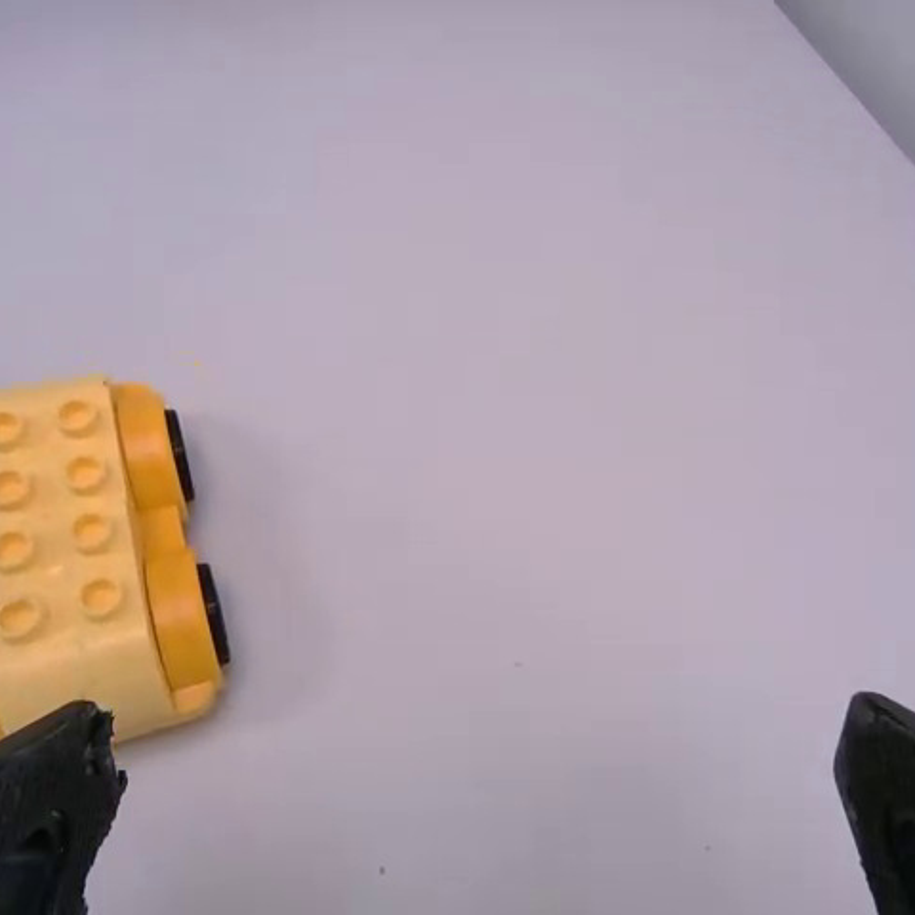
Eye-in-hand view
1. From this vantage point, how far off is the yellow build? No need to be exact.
17 centimetres
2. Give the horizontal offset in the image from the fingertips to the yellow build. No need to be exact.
10 centimetres left
